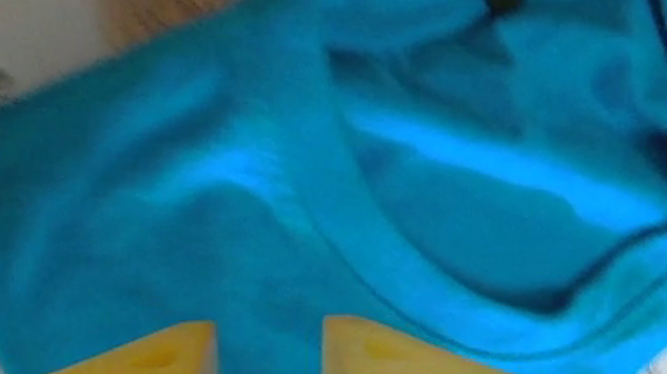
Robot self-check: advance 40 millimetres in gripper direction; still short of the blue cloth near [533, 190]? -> yes
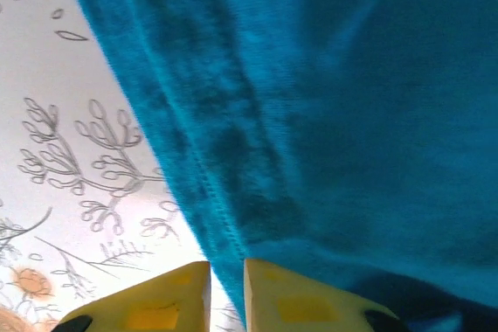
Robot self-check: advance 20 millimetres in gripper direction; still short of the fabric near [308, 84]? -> no
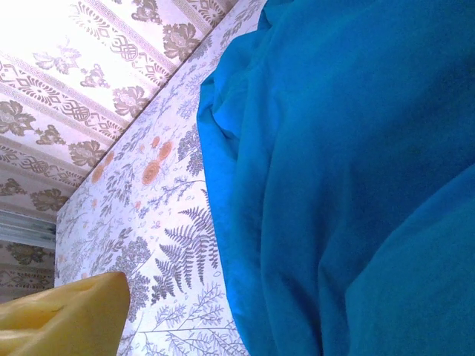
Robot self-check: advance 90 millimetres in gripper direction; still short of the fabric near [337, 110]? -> yes
